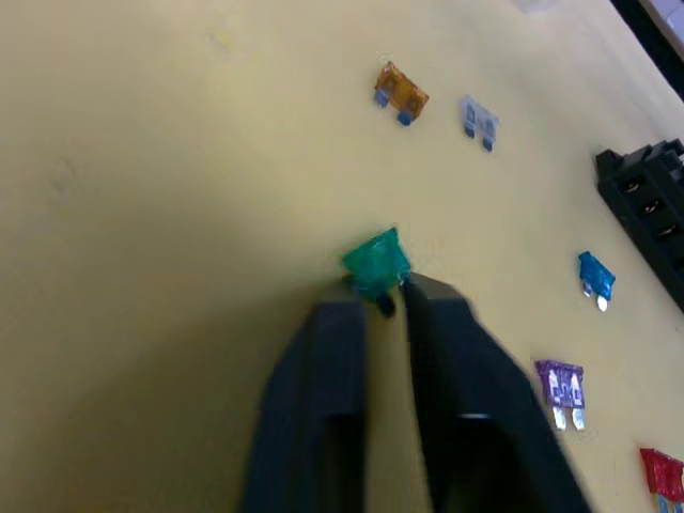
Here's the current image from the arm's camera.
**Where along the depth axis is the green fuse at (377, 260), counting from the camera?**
about 0.104 m

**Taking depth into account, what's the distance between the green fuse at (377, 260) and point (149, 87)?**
about 0.067 m

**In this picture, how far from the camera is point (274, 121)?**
about 0.111 m

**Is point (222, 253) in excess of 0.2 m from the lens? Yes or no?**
no

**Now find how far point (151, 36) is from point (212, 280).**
about 0.063 m

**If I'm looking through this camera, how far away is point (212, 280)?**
about 0.088 m

